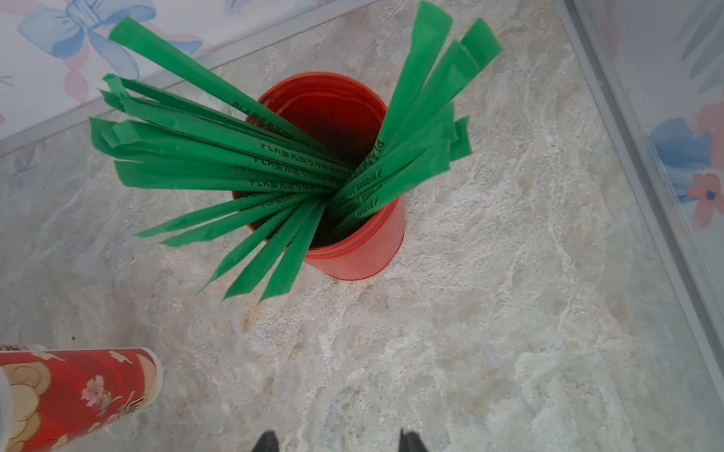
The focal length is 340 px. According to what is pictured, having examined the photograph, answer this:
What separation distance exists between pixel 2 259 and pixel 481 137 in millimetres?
587

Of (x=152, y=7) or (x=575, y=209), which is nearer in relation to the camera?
(x=575, y=209)

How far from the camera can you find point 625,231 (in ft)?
1.038

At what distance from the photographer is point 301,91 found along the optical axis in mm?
228

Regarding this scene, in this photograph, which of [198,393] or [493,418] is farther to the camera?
[198,393]

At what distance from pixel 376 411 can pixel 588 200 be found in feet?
0.877

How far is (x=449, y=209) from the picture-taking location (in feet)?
1.122

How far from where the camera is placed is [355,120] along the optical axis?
0.797 ft

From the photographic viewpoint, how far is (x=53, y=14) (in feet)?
1.164

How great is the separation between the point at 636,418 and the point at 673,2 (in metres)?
0.325

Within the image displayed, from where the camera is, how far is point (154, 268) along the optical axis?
374 mm

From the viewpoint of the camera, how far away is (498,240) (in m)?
0.329

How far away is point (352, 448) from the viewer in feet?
0.994

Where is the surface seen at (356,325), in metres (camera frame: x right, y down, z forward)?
(-0.007, 0.092, 0.329)

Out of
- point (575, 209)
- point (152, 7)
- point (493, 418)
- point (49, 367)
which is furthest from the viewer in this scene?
point (152, 7)

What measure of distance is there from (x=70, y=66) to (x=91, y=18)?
7.6cm

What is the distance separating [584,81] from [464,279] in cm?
21.3

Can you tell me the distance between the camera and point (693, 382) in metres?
0.286

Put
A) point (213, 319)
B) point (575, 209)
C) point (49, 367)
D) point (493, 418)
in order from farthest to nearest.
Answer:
point (213, 319) → point (575, 209) → point (493, 418) → point (49, 367)

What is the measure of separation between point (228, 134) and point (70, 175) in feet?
1.278

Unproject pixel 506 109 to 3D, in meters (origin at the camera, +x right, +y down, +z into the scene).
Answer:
(0.142, -0.105, 0.356)

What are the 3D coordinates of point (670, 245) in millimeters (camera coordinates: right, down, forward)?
(293, 19, 340)

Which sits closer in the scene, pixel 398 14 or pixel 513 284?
pixel 513 284
